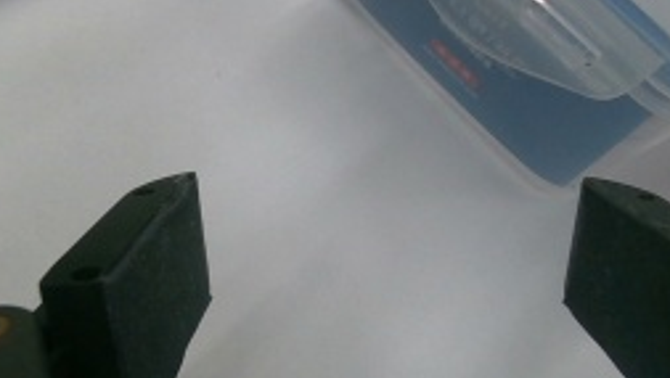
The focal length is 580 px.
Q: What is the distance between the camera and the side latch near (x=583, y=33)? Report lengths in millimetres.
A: I'd say 124 mm.
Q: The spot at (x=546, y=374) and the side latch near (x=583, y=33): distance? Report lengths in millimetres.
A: Somewhere around 89 mm.
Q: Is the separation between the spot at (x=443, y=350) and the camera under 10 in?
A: Yes
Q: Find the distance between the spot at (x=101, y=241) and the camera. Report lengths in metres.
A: Its depth is about 0.082 m.
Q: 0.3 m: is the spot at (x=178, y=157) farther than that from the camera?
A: No
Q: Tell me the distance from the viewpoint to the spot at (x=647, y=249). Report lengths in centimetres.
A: Its depth is about 8.5 cm.
